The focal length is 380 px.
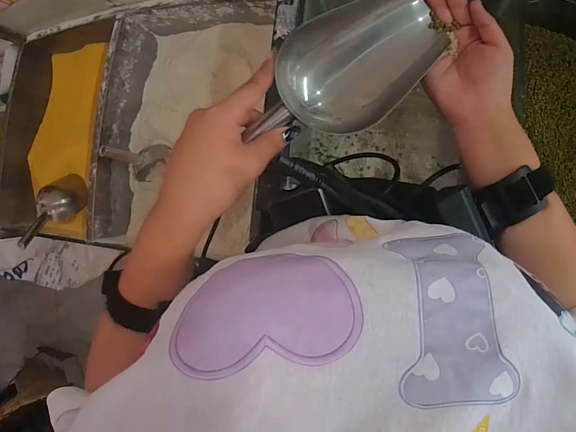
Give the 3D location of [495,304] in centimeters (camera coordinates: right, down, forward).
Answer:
(8.8, 3.6, 14.2)

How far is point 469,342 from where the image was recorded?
135mm

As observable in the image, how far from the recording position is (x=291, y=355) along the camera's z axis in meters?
0.142

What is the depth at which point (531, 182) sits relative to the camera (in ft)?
0.799

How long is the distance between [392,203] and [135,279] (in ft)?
0.685

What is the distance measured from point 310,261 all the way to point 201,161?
12.2 centimetres

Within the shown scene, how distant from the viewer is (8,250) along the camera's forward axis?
46.64 inches

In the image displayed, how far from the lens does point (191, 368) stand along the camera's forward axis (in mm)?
142

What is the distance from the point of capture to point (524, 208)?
0.813ft

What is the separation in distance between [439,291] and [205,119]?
18.8 centimetres

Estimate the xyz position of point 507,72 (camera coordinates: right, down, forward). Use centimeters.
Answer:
(17.2, -12.1, 25.5)

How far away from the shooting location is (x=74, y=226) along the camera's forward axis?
26.50 inches

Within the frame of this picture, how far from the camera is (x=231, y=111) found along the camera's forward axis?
25.8cm

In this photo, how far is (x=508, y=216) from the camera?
258mm

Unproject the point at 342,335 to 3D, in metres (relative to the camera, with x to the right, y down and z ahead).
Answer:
(0.021, 0.047, 0.145)
